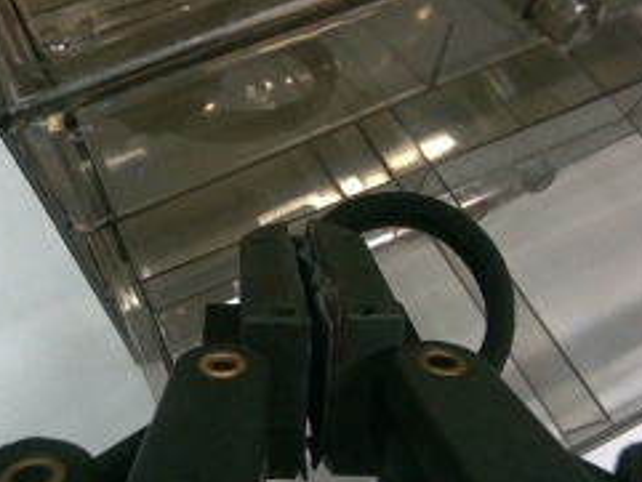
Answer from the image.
### is the spot at pixel [627, 478] more distant from the lens than the spot at pixel [51, 374]
(yes/no)
No

### Point to a drawer knob, then give the depth in cm.
[563, 6], 12.0 cm

### Estimate depth: the spot at pixel [78, 134].
8.5 cm

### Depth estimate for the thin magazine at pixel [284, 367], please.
Not in the image

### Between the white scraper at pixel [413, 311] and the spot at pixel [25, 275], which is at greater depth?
No white scraper visible

